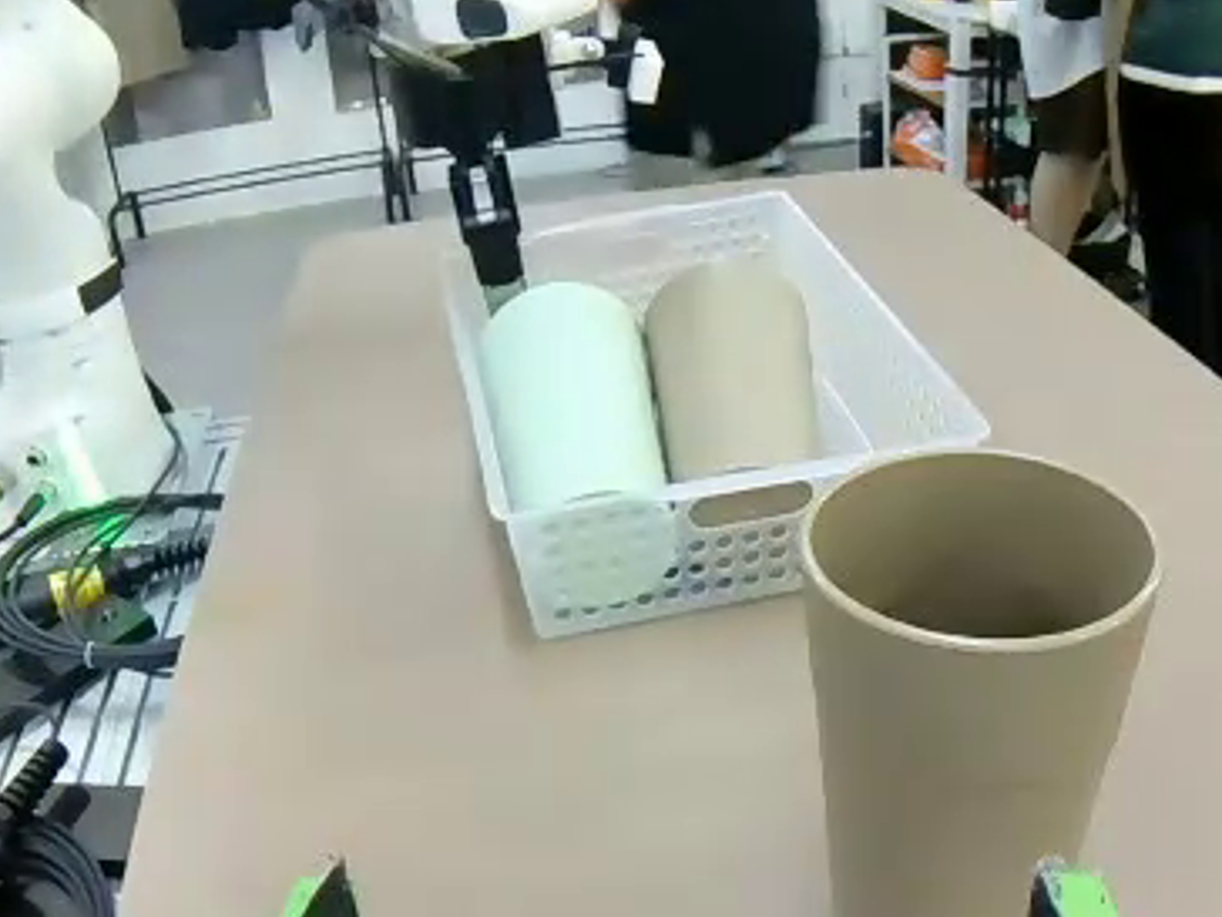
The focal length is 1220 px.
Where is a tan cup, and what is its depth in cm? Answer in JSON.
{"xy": [981, 586], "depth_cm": 32.8}
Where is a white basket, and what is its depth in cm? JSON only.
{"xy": [713, 542], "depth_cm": 50.8}
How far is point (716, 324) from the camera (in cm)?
57.2
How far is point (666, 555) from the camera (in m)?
0.508
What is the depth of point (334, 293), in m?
0.906
